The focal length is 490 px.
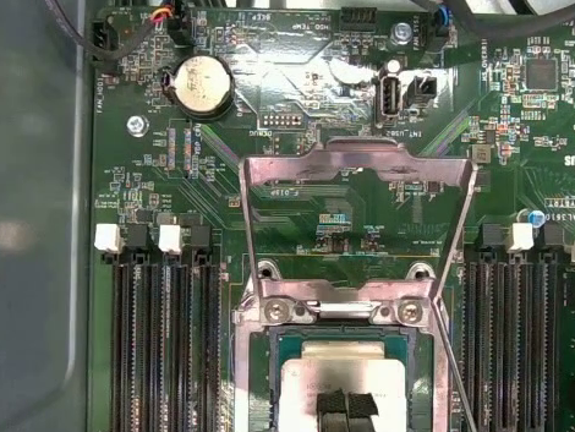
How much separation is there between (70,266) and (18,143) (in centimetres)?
4.7

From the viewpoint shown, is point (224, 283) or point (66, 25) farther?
point (224, 283)

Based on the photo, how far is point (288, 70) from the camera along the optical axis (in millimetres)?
178

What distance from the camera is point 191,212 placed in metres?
0.18

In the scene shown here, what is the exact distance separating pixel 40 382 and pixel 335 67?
0.14 meters

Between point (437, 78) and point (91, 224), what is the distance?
133 millimetres

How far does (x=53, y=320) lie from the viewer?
159mm

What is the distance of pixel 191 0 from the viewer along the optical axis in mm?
194

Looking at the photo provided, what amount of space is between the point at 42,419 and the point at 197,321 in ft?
0.18

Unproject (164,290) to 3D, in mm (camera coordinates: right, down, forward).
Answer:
(-43, 26, 173)

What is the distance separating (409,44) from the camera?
0.18 meters

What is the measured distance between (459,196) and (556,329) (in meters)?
0.06

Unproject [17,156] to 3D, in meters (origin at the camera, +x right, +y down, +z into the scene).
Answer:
(-0.075, -0.017, 0.139)

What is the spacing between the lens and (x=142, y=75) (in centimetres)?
18.0

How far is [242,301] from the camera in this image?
0.17m

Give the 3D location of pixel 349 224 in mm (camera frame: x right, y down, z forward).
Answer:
(23, 3, 174)

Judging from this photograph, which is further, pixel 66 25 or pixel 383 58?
pixel 383 58

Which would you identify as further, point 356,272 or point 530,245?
point 356,272

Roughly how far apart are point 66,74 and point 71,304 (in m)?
0.08

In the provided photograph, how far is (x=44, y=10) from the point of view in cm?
15.2

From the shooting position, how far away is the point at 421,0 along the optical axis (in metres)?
0.14
